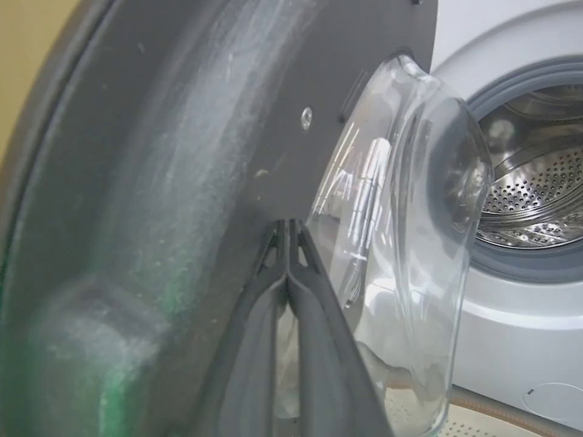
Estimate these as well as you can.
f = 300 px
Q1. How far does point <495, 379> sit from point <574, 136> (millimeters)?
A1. ~556 millimetres

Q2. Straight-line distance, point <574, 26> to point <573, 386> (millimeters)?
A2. 596 millimetres

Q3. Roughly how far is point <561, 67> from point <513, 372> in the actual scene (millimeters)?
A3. 535 millimetres or so.

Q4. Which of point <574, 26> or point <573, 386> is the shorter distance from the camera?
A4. Point <574, 26>, I think.

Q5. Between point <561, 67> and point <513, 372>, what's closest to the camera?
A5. Going with point <561, 67>.

